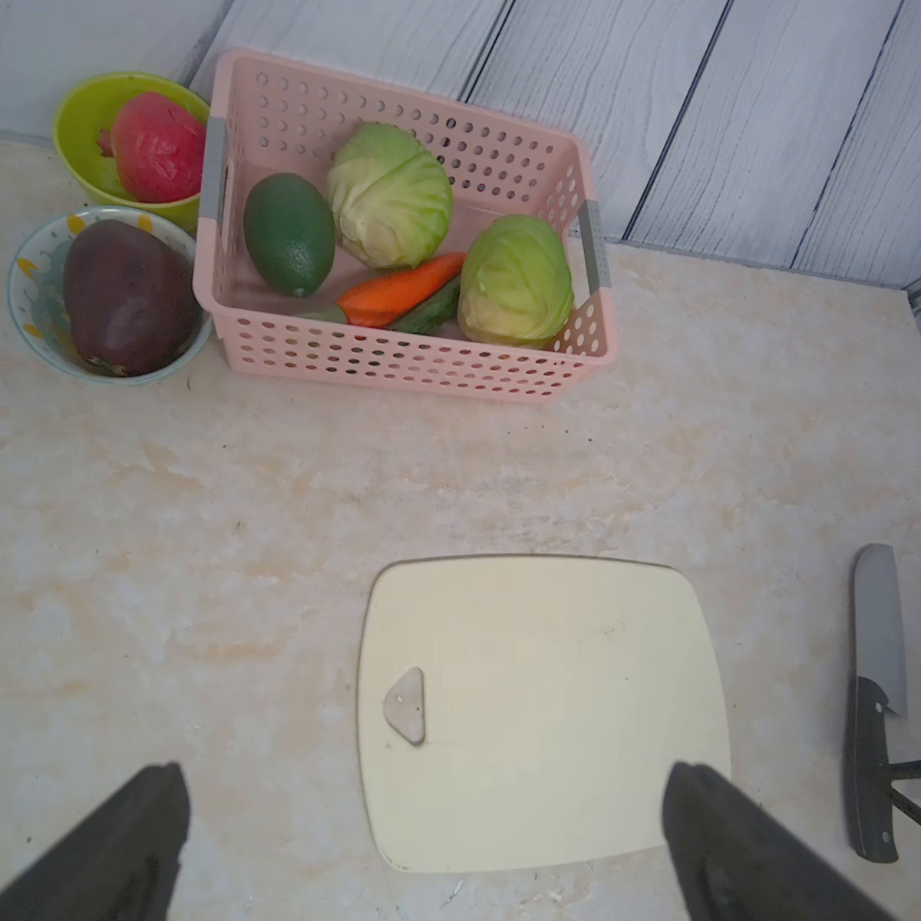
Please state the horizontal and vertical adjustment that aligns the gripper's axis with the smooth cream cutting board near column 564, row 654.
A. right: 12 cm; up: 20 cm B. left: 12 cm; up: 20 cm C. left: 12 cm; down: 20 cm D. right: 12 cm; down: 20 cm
D
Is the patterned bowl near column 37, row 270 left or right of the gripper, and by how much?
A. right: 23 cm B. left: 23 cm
B
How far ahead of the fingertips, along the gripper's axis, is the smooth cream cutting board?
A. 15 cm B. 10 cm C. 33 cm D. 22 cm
D
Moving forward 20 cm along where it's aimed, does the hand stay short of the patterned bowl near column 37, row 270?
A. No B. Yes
B
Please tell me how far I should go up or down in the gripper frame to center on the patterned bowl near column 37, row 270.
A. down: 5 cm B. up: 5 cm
B
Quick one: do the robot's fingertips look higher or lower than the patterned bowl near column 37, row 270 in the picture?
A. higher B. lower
B
